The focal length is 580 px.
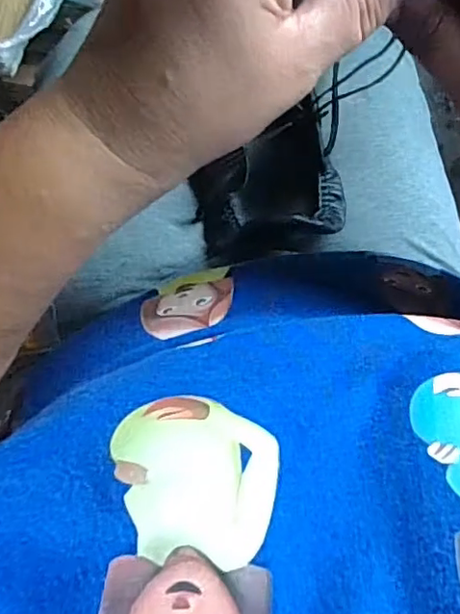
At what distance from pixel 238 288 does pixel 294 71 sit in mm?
136

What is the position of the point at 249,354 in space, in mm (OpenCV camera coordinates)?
(8, 16, 224)

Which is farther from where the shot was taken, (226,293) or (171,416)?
(226,293)

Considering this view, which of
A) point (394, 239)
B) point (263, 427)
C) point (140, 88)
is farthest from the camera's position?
point (394, 239)

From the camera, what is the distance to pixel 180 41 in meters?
0.157

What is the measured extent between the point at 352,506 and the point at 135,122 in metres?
0.132

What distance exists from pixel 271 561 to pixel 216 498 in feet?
0.074

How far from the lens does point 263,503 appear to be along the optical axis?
0.184 m

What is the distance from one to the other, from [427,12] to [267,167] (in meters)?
0.214

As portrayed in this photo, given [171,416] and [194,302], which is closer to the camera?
[171,416]

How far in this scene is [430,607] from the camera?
0.532 ft

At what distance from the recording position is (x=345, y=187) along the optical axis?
15.48 inches

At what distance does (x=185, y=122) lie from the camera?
0.559 ft

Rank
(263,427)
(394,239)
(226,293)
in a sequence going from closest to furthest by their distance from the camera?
(263,427) < (226,293) < (394,239)

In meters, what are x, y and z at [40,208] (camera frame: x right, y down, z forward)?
(-0.058, -0.032, 0.186)

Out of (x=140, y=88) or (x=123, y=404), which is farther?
(x=123, y=404)

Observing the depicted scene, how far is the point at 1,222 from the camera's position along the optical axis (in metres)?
0.188

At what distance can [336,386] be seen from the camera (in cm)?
21.0

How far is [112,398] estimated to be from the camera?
0.212 metres

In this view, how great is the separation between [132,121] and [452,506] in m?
0.147

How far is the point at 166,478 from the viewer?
18.4 centimetres

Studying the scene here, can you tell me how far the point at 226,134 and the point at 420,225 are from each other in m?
0.257

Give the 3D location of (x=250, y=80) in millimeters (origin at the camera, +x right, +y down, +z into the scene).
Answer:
(6, -68, 165)
